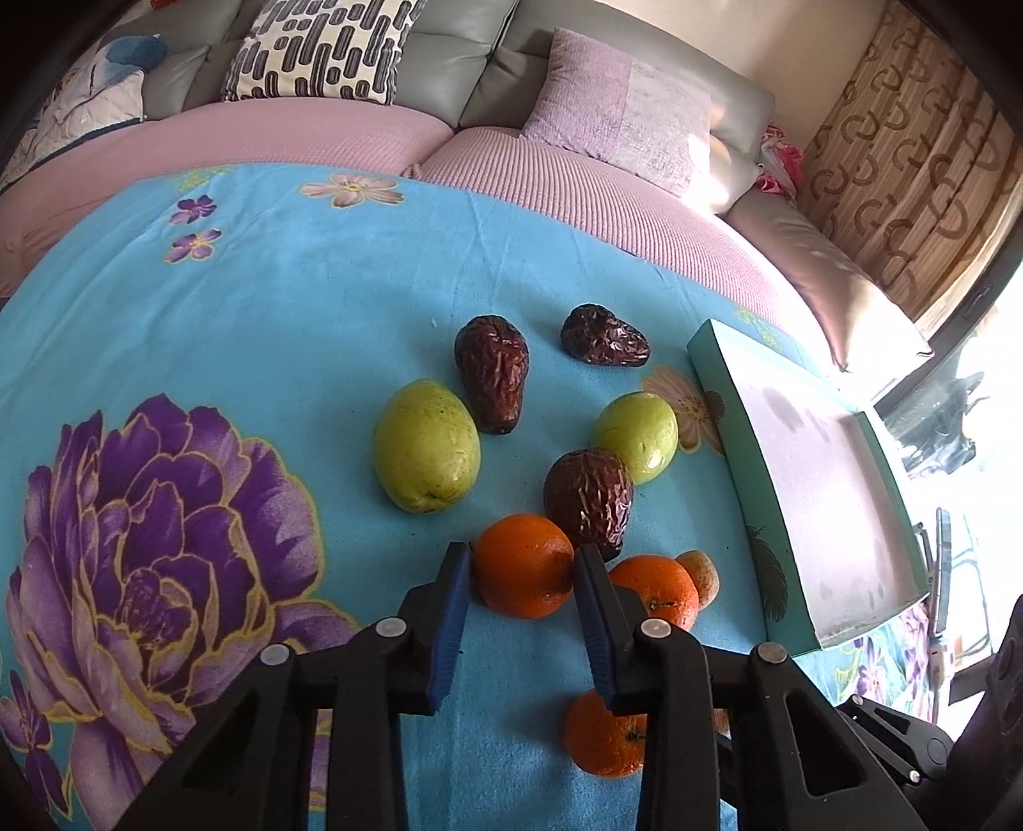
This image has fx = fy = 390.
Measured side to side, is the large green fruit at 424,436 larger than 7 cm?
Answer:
no
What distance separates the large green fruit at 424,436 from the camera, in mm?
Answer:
122 mm from the camera.
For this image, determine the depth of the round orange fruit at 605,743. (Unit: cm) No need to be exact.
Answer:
The round orange fruit at 605,743 sits about 9 cm away.
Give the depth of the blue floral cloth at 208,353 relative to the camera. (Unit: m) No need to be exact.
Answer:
Roughly 0.13 m.
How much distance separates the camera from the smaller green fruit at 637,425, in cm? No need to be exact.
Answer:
Its depth is about 16 cm.
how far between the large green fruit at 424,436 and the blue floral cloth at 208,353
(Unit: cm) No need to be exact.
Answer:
Estimated: 12 cm.
